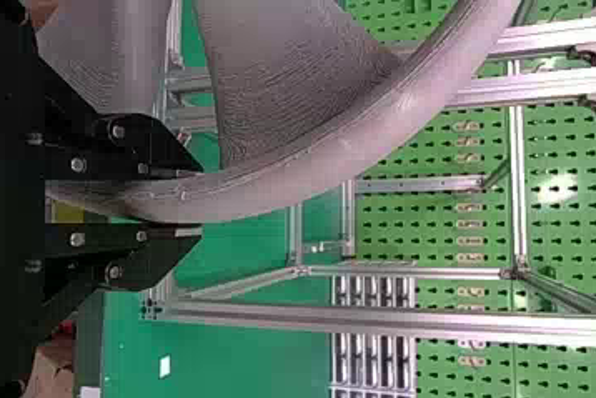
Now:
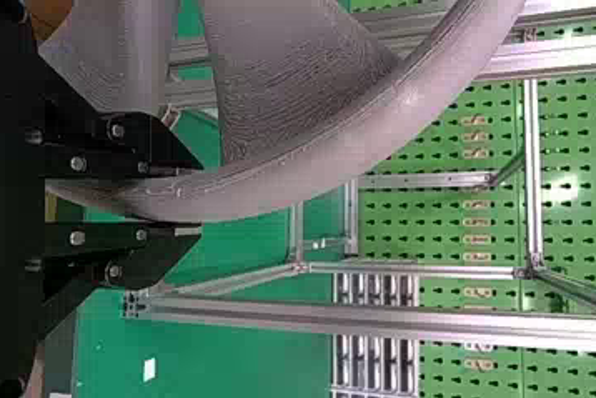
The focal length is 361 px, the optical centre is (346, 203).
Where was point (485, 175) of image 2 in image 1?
[477, 179]
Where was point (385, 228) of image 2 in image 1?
[381, 231]
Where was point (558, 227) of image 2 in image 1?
[547, 228]
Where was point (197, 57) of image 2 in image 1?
[203, 85]
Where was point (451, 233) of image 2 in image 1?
[445, 235]
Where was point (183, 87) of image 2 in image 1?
[194, 112]
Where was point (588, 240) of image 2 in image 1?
[576, 240]
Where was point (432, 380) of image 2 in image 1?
[427, 377]
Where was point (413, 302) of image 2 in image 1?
[409, 301]
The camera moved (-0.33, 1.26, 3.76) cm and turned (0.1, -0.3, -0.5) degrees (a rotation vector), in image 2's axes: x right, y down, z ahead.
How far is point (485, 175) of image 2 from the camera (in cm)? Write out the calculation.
In image 1: (477, 179)
Lens distortion: small
Without the rotation = (477, 179) rotated by (-0.1, 0.3, 0.5) degrees = (479, 181)
Shift in x = 479 - 485 = -6 px, too small to triangulate
Estimated depth: about 104.0 cm
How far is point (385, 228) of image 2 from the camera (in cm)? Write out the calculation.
In image 1: (381, 231)
Lens distortion: small
Without the rotation = (381, 231) rotated by (-0.1, 0.3, 0.5) degrees = (383, 232)
Shift in y = 232 - 228 = 4 px, too small to triangulate
Estimated depth: about 110.5 cm
